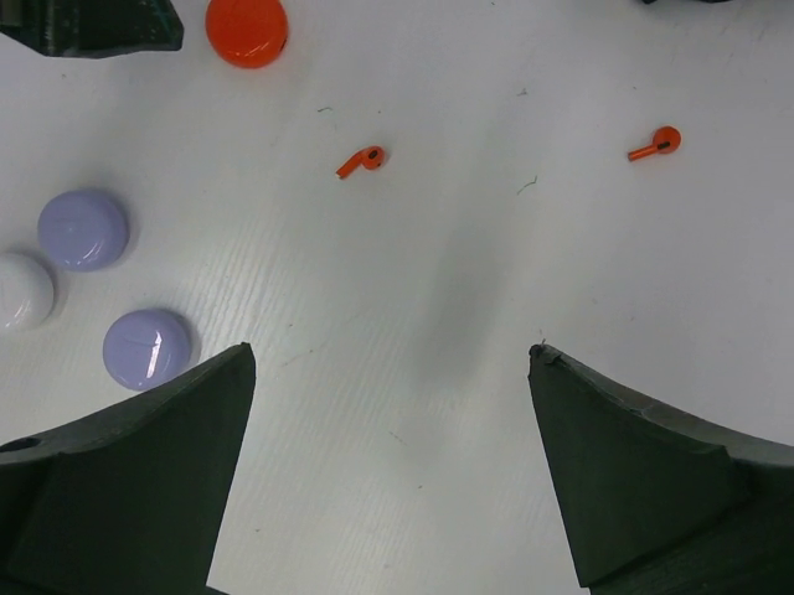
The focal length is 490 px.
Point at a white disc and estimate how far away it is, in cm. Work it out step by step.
Location: (26, 284)
Edge pixels: (27, 257), (27, 329)
Size in the image = 329 - 257 = 72 px
Actual size ~ 4.4 cm
Depth = focal length * actual size / size in the image = 490 * 4.4 / 72 = 29.9 cm
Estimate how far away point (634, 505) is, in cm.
8.5
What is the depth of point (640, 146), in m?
0.30
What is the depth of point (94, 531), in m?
0.07
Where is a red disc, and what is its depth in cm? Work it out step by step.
Location: (246, 30)
Edge pixels: (207, 34), (287, 34)
Size in the image = 287 - 207 = 80 px
Actual size ~ 4.7 cm
Depth = focal length * actual size / size in the image = 490 * 4.7 / 80 = 28.8 cm
